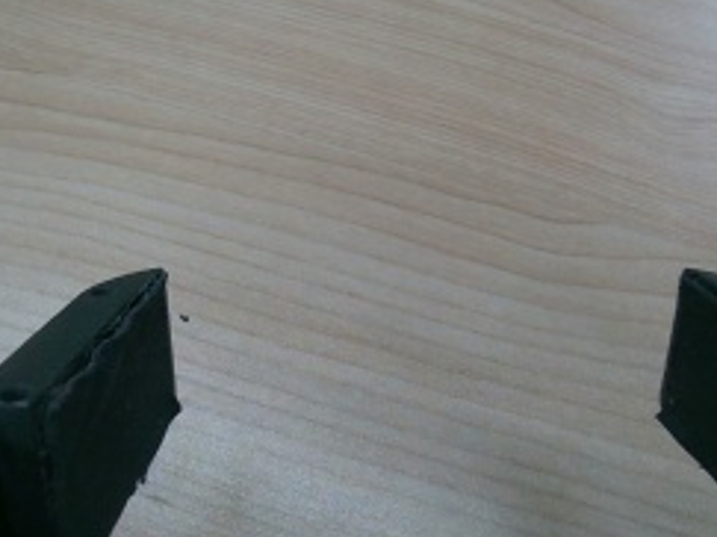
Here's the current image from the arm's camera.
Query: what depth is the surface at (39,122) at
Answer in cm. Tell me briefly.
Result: It's roughly 17.4 cm from the lens.
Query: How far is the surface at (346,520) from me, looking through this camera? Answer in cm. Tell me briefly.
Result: Roughly 11.9 cm.
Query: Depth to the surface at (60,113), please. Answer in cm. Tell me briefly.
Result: I'd say 17.7 cm.
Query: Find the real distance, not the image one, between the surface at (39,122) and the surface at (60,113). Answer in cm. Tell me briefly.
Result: 0.6 cm or so.
